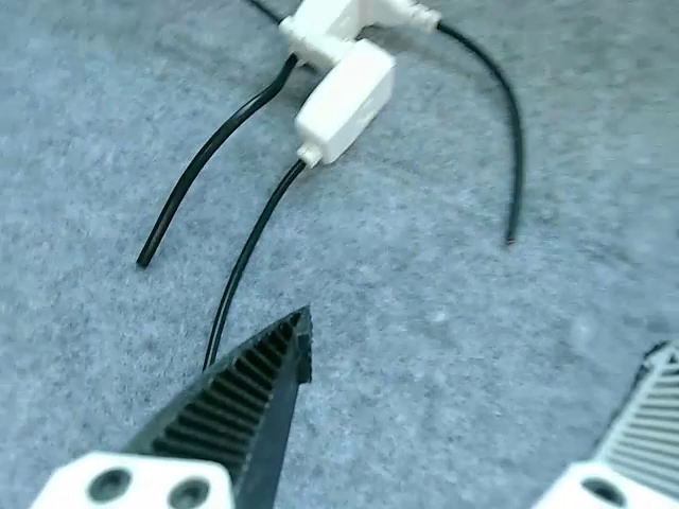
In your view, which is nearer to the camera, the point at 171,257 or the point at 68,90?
the point at 171,257

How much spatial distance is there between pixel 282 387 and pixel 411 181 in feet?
0.45

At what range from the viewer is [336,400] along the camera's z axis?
0.19m

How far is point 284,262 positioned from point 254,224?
0.02m

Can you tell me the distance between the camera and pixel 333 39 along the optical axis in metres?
0.22

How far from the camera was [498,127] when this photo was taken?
22.4cm

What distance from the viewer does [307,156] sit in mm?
209

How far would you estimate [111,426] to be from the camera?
0.19 meters

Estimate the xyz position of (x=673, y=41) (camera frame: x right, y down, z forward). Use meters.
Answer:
(0.163, -0.104, 0.233)

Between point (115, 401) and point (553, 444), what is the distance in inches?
6.66

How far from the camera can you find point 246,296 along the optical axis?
20.6 cm

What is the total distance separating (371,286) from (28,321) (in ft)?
0.50

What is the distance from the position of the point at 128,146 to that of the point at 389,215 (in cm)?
13.6

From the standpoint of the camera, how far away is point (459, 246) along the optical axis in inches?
8.04

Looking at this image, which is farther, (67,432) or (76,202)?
(76,202)

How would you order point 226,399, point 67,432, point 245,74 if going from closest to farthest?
point 226,399, point 67,432, point 245,74

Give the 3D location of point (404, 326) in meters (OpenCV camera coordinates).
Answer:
(0.026, 0.029, 0.194)

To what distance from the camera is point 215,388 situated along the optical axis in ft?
0.31

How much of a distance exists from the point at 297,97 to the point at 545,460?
0.634 ft

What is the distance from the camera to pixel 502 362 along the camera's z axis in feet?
0.61

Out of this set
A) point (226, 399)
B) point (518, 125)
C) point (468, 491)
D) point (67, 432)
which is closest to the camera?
point (226, 399)

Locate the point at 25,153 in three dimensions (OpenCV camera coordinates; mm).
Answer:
(-160, -52, 246)
